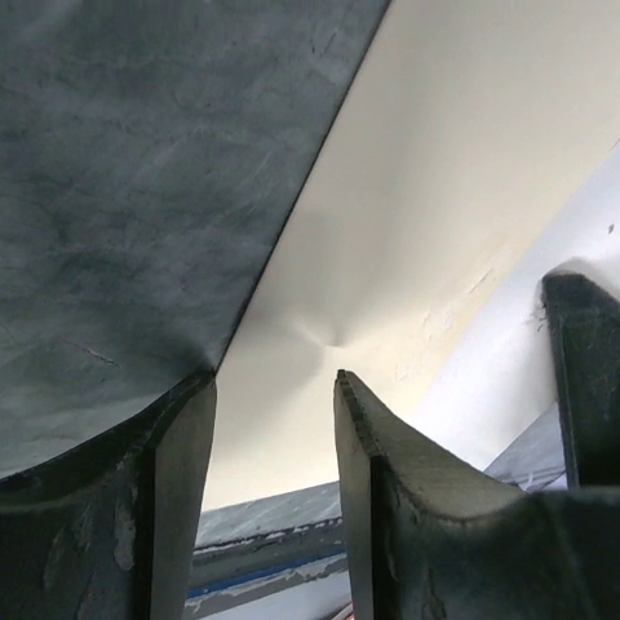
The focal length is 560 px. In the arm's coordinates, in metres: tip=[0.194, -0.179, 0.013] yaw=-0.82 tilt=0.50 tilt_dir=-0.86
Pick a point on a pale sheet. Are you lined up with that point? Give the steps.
Pale sheet: at (505, 87)
Spot straight below the gripper: (259, 360)
Offset right in the image ≈ 0.057 m
Offset up in the image ≈ 0.067 m
Image right, in the arm's axes = (cos(yaw), sin(yaw)) = (cos(-0.82), sin(-0.82)) = (0.682, -0.731)
Image up, in the arm's axes = (-sin(yaw), cos(yaw)) = (0.731, 0.682)
Move = offset right · image right + offset up · image up = 0.057 · (0.682, -0.731) + 0.067 · (0.731, 0.682) = (0.088, 0.004) m
Goal = tip + move = (0.194, -0.179) + (0.088, 0.004) = (0.282, -0.175) m
Distance to move = √(0.088² + 0.004²) = 0.088 m
Lined up (within 0.02 m)? 0.088 ≥ 0.02, so no
